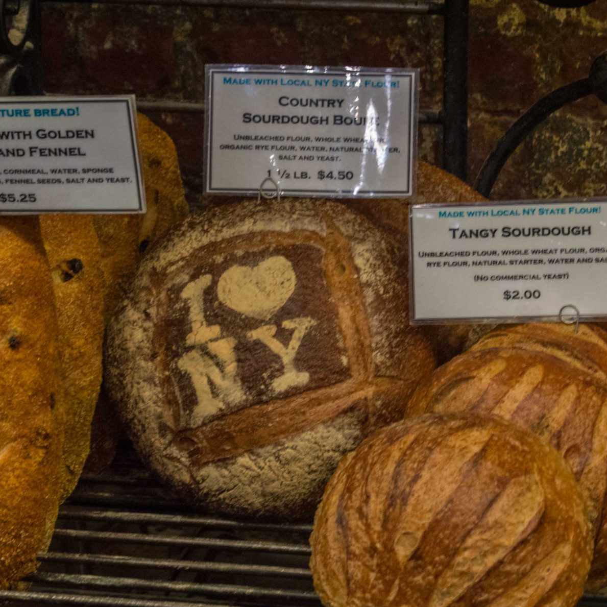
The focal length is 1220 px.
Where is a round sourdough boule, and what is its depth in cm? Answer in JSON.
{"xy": [262, 354], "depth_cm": 72.9}
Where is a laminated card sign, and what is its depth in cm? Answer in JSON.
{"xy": [11, 154], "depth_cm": 69.7}
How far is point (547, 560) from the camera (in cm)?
60.4
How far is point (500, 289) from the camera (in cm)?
72.1
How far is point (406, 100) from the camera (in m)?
0.73
